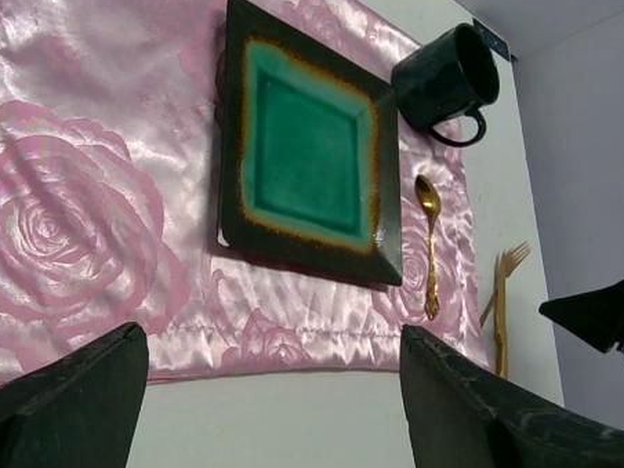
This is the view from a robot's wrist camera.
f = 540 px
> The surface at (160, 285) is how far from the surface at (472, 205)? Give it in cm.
Close to 46.4 cm.
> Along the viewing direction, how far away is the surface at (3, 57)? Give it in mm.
317 mm, roughly.
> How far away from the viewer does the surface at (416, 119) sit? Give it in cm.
Approximately 61.4 cm.
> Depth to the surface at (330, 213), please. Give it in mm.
About 482 mm from the camera.
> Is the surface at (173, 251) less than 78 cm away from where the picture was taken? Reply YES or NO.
YES
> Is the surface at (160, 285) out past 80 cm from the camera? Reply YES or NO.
NO
